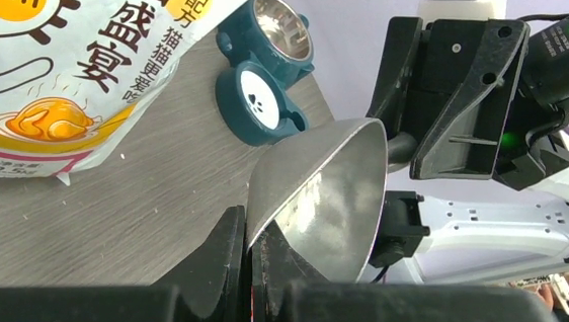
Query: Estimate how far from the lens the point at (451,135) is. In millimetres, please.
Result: 261
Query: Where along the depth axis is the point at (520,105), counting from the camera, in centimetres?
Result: 37.3
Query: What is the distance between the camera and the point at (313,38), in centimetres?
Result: 86.3
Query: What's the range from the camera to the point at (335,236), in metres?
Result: 0.201
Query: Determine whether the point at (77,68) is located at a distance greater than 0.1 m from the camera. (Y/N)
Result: Y
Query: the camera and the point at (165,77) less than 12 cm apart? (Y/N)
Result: N
